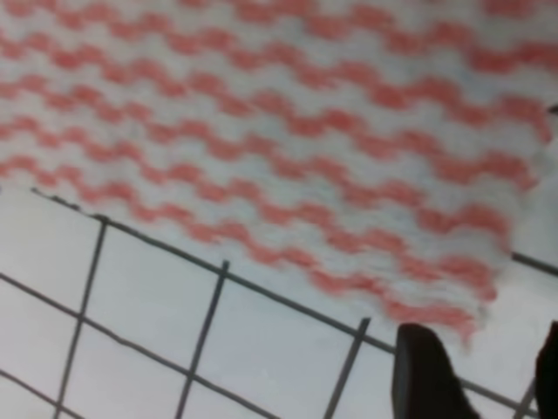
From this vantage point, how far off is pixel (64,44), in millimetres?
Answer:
~178 millimetres.
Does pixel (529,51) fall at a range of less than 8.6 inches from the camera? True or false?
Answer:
True.
